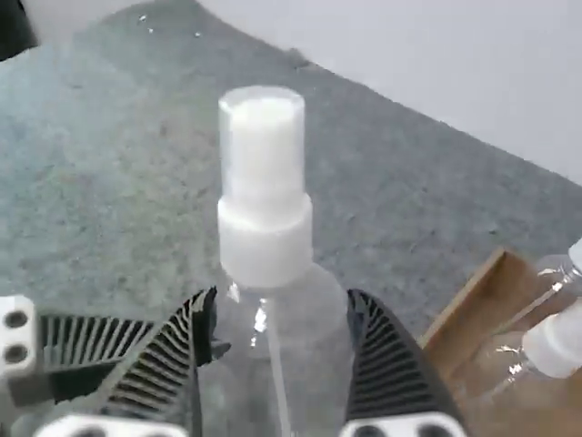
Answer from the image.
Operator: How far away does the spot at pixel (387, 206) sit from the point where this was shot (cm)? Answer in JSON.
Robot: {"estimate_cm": 36.3}
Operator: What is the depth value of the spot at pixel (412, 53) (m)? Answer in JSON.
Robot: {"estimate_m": 0.449}
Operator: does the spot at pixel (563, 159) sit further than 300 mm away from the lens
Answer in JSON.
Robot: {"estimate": true}
